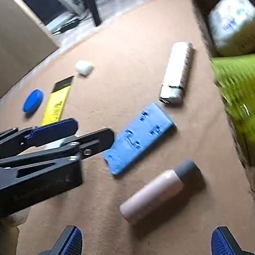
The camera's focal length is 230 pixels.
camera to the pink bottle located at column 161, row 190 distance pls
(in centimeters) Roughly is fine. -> 17 centimetres.
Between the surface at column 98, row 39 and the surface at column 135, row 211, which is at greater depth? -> The surface at column 98, row 39.
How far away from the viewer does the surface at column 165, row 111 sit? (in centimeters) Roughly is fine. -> 23 centimetres.
